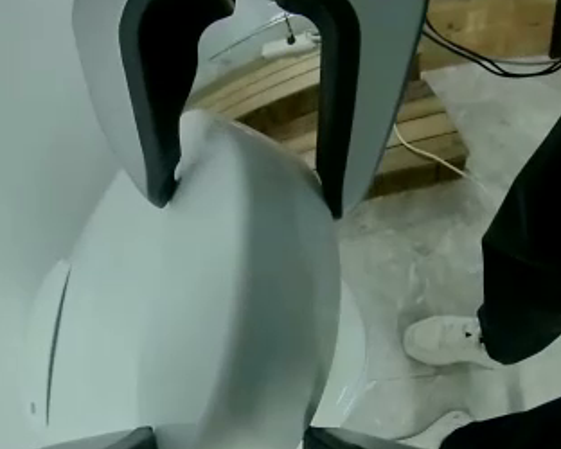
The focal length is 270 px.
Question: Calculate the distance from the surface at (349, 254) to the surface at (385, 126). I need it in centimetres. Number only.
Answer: 71.1

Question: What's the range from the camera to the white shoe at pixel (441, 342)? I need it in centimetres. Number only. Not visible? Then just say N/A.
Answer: 57.3

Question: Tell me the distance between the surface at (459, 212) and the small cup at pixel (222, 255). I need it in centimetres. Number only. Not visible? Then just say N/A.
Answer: N/A

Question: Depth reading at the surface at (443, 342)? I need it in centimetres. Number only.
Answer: 57.0

